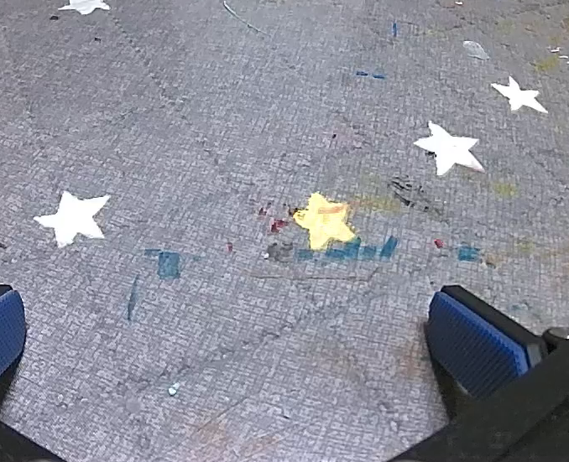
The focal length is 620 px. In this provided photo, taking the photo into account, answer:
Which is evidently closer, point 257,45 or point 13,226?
point 13,226

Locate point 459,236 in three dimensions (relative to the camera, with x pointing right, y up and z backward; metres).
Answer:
(0.052, -0.003, -0.180)

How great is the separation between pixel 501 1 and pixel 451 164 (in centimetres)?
15.3

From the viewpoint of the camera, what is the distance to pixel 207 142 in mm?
206

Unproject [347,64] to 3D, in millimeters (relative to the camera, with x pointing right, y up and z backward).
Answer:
(26, 67, -247)

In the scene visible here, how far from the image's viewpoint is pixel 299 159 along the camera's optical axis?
0.202m

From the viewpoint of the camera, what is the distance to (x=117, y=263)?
166mm

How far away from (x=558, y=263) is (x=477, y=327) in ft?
0.261

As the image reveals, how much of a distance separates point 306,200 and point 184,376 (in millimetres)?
70

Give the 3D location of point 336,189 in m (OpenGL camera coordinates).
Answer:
(0.016, 0.013, -0.193)

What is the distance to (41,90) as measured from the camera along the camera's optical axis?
0.224 m

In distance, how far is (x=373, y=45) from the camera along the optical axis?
25.9 cm

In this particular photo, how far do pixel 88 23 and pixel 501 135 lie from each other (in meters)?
0.186

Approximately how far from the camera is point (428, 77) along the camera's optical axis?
0.243 meters

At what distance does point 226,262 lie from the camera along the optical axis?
0.169 metres

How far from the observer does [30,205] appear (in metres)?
0.179

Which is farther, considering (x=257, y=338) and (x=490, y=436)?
(x=257, y=338)

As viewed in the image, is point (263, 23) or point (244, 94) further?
point (263, 23)

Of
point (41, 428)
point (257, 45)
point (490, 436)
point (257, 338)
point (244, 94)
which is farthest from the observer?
point (257, 45)

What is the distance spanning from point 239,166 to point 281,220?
1.09 inches

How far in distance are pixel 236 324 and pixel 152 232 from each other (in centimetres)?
4.0

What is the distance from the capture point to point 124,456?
12.7cm

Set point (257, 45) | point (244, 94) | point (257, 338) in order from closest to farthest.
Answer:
point (257, 338) → point (244, 94) → point (257, 45)
